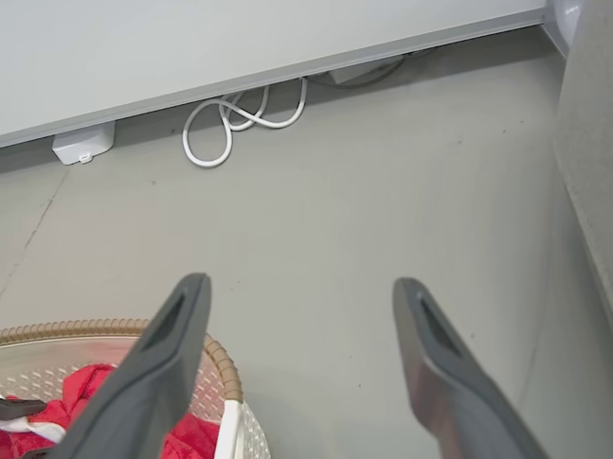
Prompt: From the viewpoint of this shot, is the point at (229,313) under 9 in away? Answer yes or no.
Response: No.

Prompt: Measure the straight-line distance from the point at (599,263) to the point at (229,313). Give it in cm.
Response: 34.8 cm.

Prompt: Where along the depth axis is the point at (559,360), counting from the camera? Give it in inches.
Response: 15.0 in.

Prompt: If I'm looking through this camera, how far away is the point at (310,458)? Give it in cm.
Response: 37.9 cm.

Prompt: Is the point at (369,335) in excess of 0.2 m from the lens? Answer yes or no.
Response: Yes.

